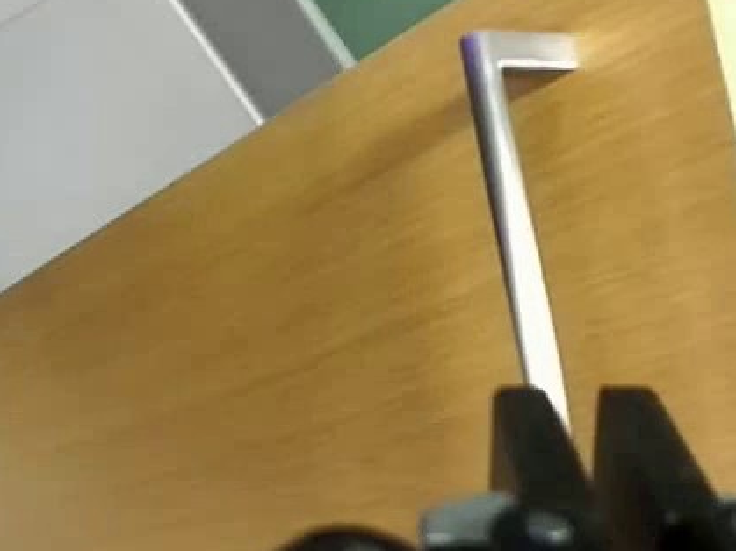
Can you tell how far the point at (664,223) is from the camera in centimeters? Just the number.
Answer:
34.8
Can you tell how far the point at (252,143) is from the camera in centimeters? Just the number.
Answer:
50.2
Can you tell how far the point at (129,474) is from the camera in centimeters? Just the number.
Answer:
59.2
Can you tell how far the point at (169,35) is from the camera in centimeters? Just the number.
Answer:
115.2
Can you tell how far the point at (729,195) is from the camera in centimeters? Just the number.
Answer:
33.2
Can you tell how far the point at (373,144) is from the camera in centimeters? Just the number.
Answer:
44.0
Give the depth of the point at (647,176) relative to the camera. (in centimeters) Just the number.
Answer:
35.1
